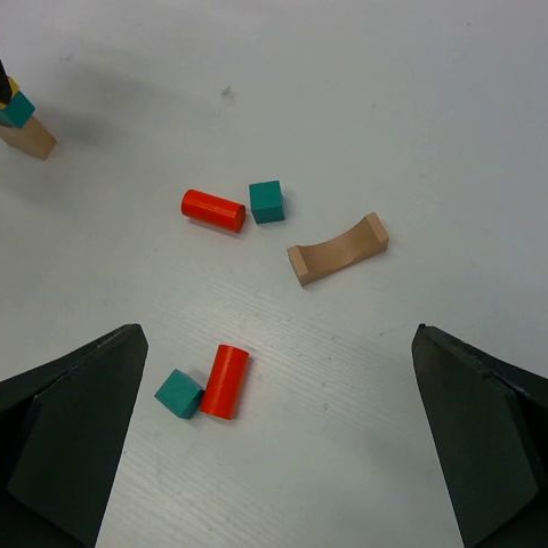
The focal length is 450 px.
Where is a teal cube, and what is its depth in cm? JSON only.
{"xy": [265, 194], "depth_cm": 36.3}
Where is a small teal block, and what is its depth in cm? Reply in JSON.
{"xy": [182, 394], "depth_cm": 31.5}
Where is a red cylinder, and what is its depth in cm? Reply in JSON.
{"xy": [202, 206], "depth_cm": 36.6}
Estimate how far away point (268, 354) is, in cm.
34.1
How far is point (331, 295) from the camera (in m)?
0.351
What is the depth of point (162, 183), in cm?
40.8
